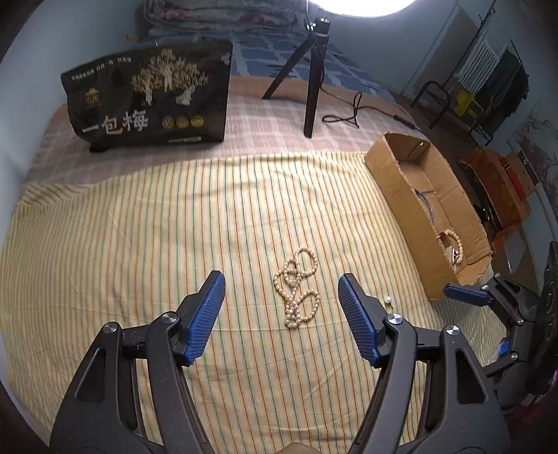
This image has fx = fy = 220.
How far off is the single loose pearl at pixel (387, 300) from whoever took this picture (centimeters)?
22.2cm
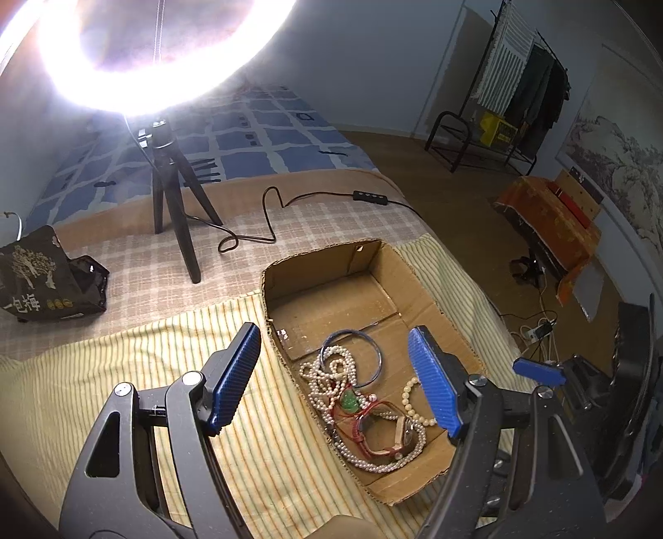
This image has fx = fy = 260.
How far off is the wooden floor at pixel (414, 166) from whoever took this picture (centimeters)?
150.5cm
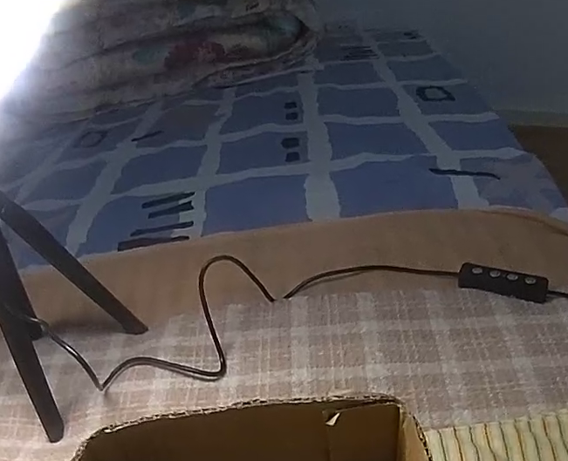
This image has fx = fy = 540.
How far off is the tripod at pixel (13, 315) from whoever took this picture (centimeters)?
32.3cm
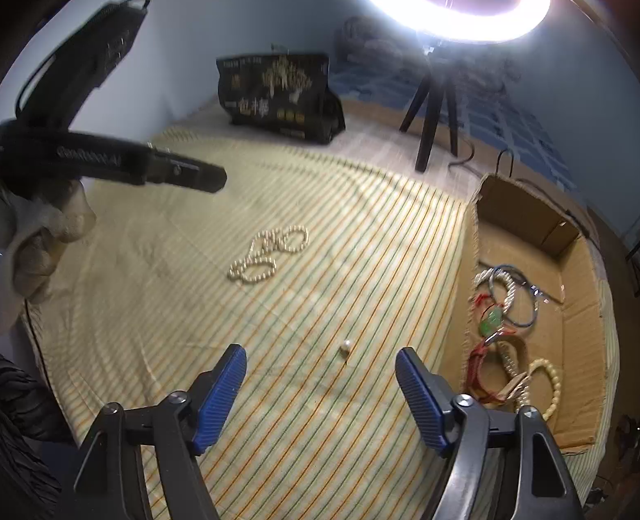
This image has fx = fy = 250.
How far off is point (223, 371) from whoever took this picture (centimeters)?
8.4cm
